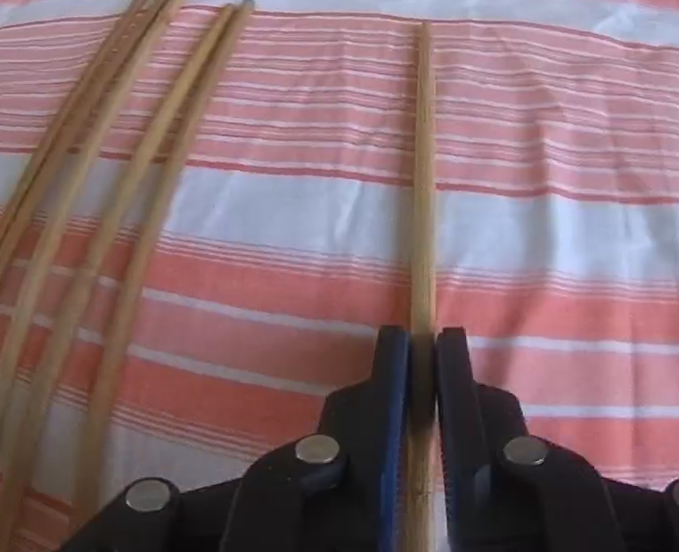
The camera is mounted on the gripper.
Q: Checking: how far is the single bamboo chopstick near (422, 151) from my camera right now? Use a full sentence.
A: Seen from the camera, the single bamboo chopstick near (422, 151) lies at a depth of 15.9 cm.
Q: Checking: how far is pixel (116, 416) from my camera right now? Use a full sentence.
A: Seen from the camera, pixel (116, 416) lies at a depth of 13.0 cm.
Q: Checking: how far is pixel (502, 504) from my camera right now? Use a full sentence.
A: Seen from the camera, pixel (502, 504) lies at a depth of 7.2 cm.
Q: Checking: how far is pixel (214, 240) from my camera right now? Use a full sentence.
A: Seen from the camera, pixel (214, 240) lies at a depth of 15.4 cm.
Q: Checking: how far is pixel (260, 211) from my camera right now? Use a full sentence.
A: Seen from the camera, pixel (260, 211) lies at a depth of 15.7 cm.
Q: Checking: how far is pixel (454, 387) from my camera right now? Use a full sentence.
A: Seen from the camera, pixel (454, 387) lies at a depth of 9.6 cm.
